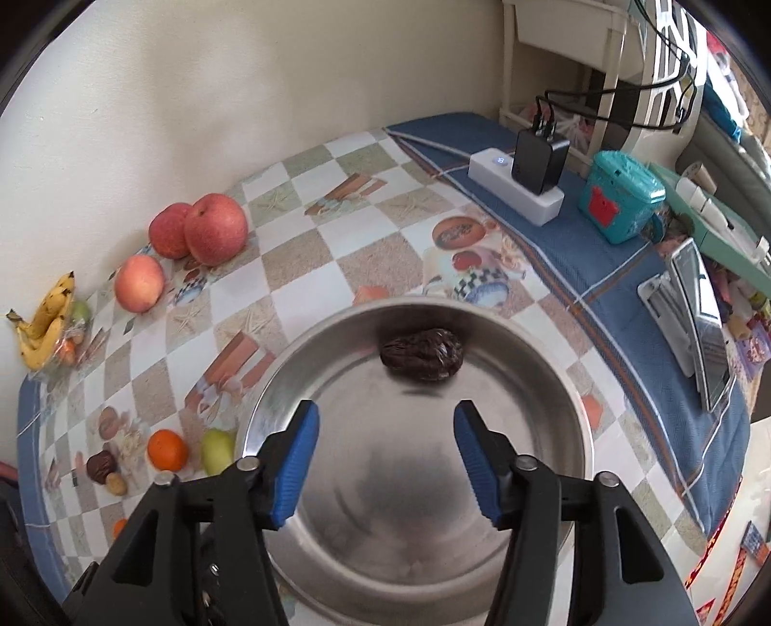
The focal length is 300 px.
Operator: After rotating the image 180 degrees, would the dark fruit at 421,354 be shown higher than the white power strip?
Robot: yes
Operator: With the camera held level facing north, which way from centre lies the white power strip, west or east?
Robot: east
